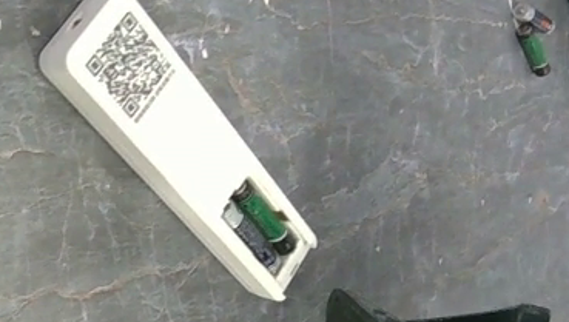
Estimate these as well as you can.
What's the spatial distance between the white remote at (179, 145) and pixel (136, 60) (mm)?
35 mm
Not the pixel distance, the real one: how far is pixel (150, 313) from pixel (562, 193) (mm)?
406 mm
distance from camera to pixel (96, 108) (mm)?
216 mm
